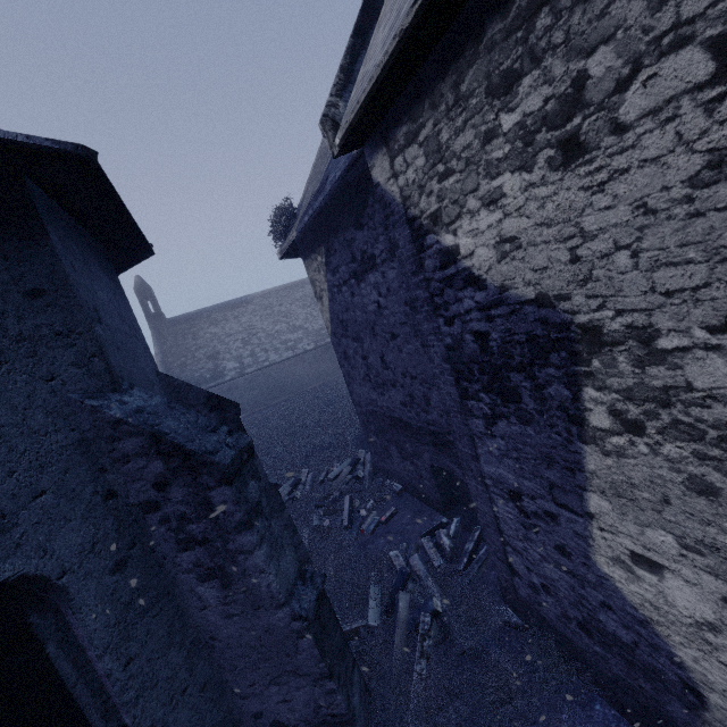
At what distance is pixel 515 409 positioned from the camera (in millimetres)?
3701

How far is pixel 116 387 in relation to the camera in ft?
12.4

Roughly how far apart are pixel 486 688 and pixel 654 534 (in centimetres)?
331

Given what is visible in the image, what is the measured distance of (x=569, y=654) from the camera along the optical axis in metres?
4.36

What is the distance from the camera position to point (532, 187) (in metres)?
2.66

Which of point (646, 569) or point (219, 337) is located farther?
point (219, 337)

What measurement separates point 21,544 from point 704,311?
508cm

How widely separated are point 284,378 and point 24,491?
26.3m

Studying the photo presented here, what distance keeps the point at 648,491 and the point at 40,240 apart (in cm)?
570

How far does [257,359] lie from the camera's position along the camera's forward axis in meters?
28.7

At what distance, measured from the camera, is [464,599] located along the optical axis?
5.78m

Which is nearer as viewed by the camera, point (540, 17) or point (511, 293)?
point (540, 17)

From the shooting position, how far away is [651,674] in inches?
133

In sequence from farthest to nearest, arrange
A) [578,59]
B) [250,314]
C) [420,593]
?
[250,314]
[420,593]
[578,59]

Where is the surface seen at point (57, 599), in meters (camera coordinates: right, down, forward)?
(-2.60, 2.00, 3.09)

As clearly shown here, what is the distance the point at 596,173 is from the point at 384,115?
2436 millimetres

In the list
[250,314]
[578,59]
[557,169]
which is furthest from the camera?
[250,314]

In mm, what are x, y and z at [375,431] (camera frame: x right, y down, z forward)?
(328, 1856, 9984)

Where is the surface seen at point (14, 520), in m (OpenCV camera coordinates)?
(-2.83, 1.27, 2.94)

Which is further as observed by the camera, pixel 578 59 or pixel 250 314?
pixel 250 314

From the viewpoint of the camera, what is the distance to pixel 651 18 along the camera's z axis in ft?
5.86

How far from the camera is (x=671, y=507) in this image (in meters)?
2.61

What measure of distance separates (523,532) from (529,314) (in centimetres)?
281
